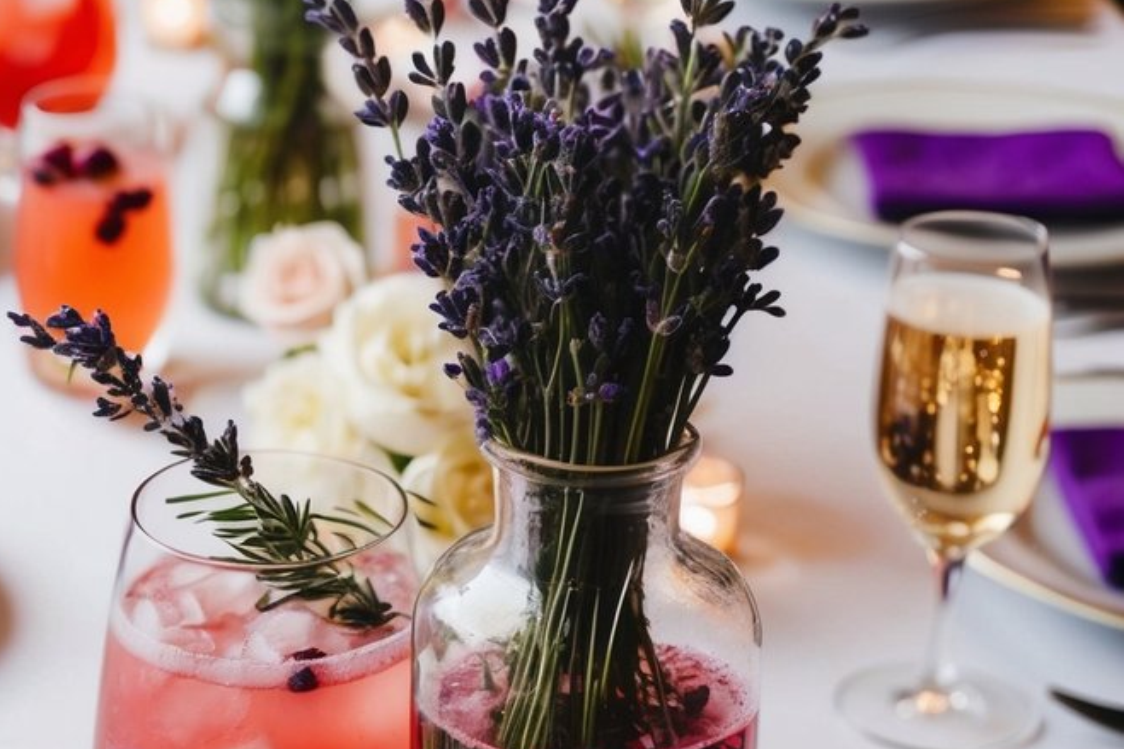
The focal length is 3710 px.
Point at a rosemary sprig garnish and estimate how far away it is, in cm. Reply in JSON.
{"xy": [229, 481], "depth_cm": 88.4}
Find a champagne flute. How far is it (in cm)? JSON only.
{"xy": [961, 454], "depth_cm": 107.2}
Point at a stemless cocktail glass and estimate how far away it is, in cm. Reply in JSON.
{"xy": [256, 748], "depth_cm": 92.8}
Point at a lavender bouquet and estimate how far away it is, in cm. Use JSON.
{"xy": [568, 563], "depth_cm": 87.3}
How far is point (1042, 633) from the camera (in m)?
1.135
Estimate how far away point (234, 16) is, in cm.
132.7
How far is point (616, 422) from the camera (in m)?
0.866
